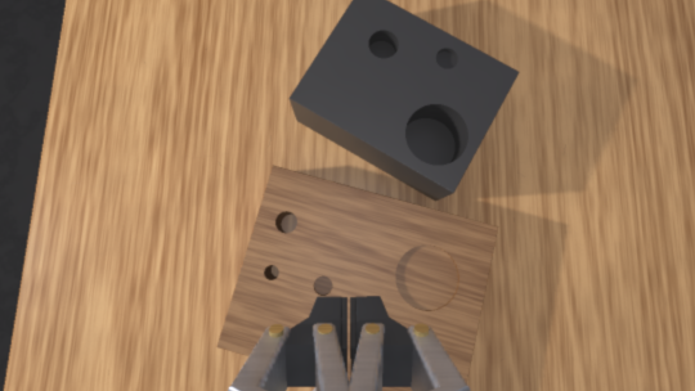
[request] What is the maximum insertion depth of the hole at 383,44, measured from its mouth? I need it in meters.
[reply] 0.015
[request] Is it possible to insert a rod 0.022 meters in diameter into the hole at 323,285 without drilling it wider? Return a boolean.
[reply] false
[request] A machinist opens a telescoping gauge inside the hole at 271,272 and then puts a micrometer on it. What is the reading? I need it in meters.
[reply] 0.009
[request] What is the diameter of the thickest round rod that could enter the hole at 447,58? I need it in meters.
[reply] 0.014
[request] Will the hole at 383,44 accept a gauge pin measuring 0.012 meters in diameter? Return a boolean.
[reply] true
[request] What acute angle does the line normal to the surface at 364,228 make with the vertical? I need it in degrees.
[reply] 0
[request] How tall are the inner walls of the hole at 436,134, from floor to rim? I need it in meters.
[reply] 0.031
